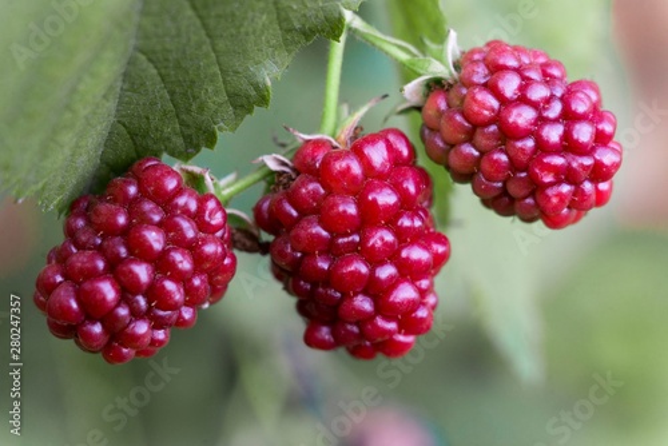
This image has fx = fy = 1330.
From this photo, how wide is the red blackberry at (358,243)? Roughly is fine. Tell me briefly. Best guess: 2cm.
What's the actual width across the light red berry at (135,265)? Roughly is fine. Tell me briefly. 2cm wide.
